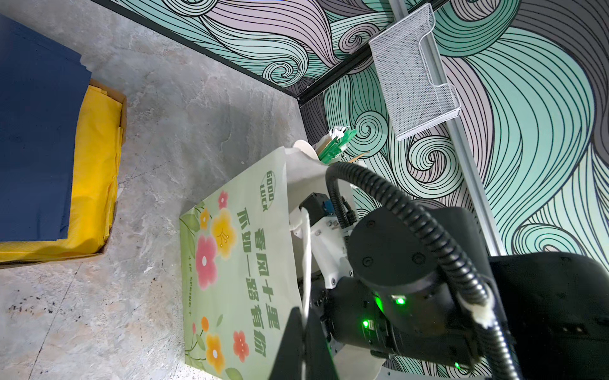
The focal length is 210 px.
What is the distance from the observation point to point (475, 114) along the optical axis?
0.56 m

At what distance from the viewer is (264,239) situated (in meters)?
0.20

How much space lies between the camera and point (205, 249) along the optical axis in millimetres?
287

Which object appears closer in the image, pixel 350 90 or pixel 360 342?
pixel 360 342

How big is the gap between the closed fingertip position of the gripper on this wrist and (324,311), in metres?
0.12

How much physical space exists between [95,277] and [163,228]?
0.10 m

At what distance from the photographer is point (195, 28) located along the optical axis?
0.49 m

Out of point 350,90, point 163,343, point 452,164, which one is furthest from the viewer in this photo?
point 350,90

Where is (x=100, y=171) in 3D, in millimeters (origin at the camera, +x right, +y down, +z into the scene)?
(-263, -30, 281)

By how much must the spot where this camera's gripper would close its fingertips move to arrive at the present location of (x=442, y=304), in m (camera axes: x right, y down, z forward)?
(0.073, 0.001, 0.014)

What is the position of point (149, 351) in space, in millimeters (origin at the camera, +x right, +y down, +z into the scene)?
(-204, 199, 289)

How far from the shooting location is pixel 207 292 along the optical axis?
278 millimetres

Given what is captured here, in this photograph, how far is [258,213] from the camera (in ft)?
0.70

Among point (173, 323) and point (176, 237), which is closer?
point (173, 323)

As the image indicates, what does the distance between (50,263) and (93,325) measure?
0.274ft

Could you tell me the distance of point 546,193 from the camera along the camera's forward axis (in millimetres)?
490

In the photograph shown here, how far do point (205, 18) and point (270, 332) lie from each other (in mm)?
598

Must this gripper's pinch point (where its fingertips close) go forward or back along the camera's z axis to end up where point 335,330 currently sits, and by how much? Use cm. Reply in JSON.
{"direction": "forward", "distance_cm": 9.5}

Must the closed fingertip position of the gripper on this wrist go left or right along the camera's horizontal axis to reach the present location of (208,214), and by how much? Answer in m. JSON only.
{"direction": "left", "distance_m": 0.122}

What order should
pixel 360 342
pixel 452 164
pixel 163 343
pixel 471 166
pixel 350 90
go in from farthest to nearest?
1. pixel 350 90
2. pixel 452 164
3. pixel 471 166
4. pixel 163 343
5. pixel 360 342

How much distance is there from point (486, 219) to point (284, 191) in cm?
59.2

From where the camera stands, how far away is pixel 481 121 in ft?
1.80

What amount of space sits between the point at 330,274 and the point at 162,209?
29.5cm

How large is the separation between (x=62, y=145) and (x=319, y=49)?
2.131ft

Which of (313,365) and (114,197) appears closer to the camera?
(313,365)

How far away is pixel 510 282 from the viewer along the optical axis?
136 millimetres

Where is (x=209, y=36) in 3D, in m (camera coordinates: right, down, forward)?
(-0.220, -0.363, 0.519)
